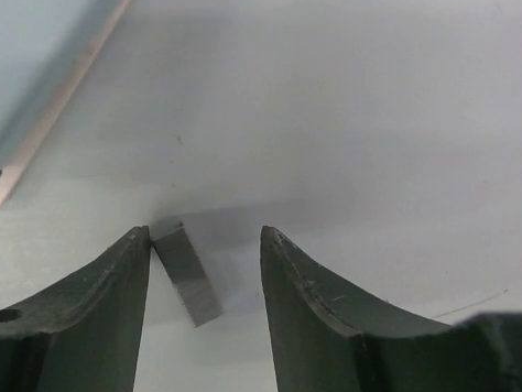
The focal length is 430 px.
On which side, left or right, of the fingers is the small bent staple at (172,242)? Left.
